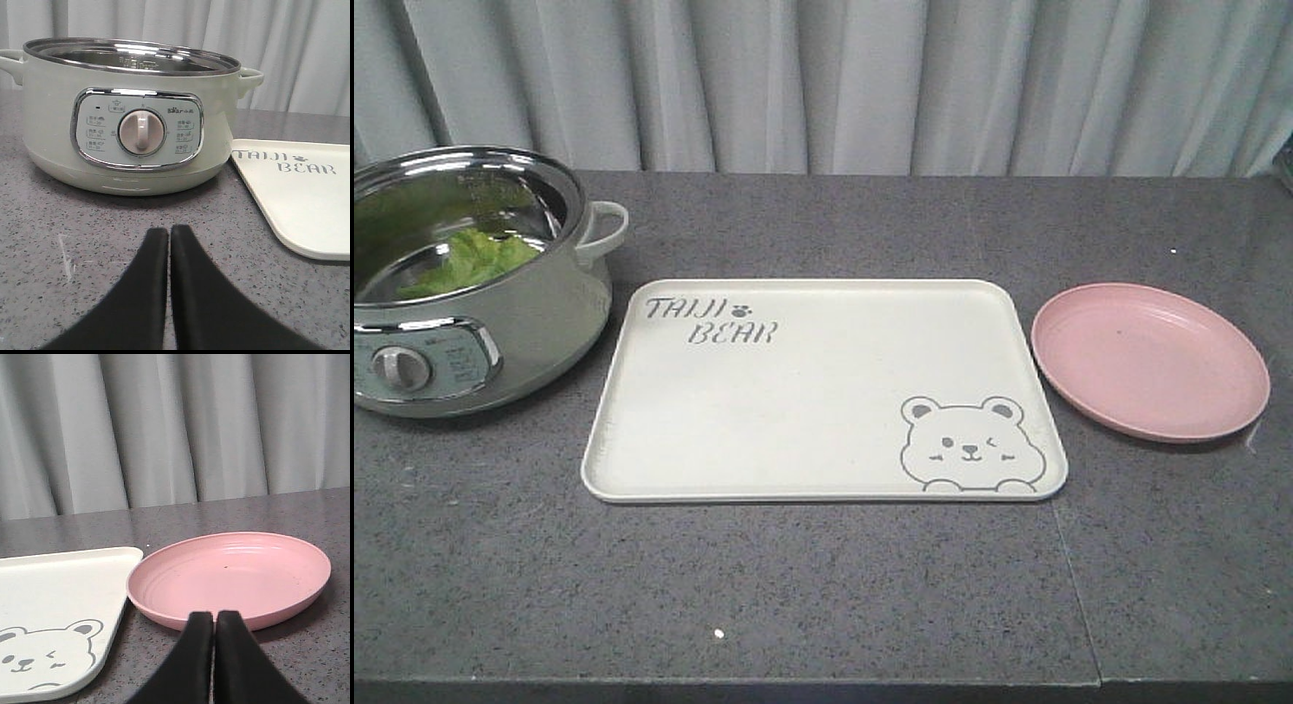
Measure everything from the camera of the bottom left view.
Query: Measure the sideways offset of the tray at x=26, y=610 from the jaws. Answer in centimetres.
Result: left 18.8 cm
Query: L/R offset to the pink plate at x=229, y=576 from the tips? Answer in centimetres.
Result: right 1.8 cm
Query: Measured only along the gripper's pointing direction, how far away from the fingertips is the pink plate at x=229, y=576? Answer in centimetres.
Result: about 31.4 cm
